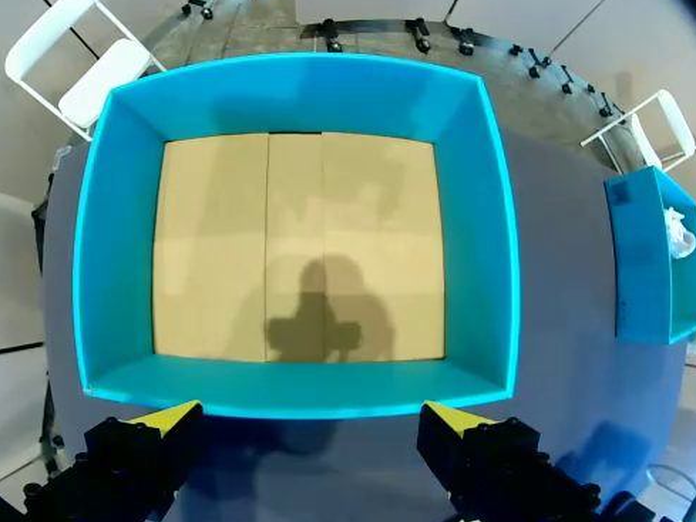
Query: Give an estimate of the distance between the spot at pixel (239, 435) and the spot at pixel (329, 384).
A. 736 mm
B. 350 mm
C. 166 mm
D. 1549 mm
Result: C
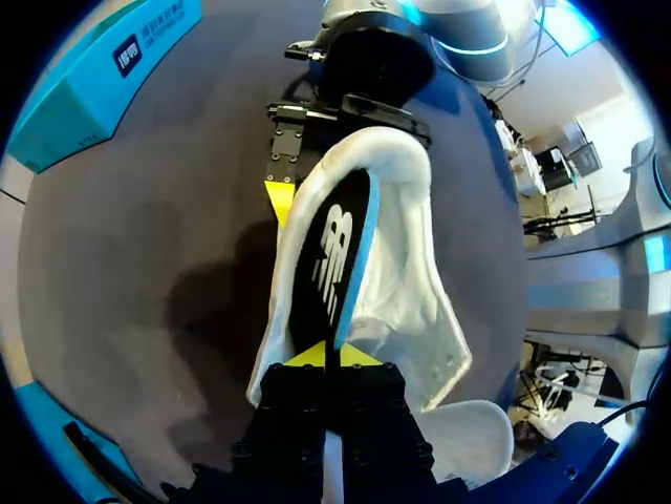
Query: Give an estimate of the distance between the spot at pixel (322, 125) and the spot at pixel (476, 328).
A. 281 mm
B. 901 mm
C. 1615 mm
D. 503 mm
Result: A
